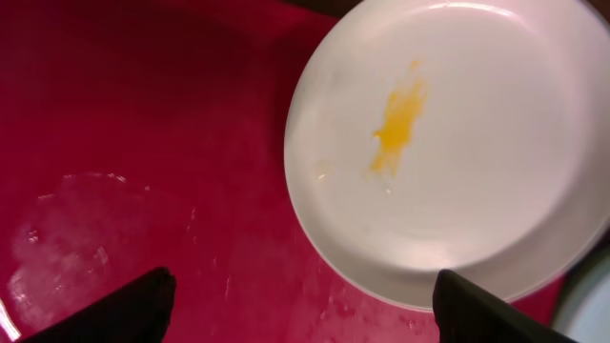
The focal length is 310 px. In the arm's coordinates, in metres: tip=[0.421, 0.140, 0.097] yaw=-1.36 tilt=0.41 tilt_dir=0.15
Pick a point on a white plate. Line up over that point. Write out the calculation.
White plate: at (490, 208)
Spot straight below the gripper: (298, 228)
Gap right in the picture: about 0.119 m
Gap up in the picture: about 0.010 m
Picture right, in the arm's axes = (cos(yaw), sin(yaw)) = (cos(-1.36), sin(-1.36)) = (0.209, -0.978)
Picture up, in the arm's axes = (-sin(yaw), cos(yaw)) = (0.978, 0.209)
Move = gap right * picture right + gap up * picture up = 0.119 * (0.209, -0.978) + 0.010 * (0.978, 0.209) = (0.035, -0.114) m
Target = tip + move = (0.421, 0.140) + (0.035, -0.114) = (0.456, 0.026) m
Length of the move = sqrt(0.035^2 + (-0.114)^2) = 0.119 m
Lined up to begin with (within 0.02 m)? 0.119 >= 0.02, so no
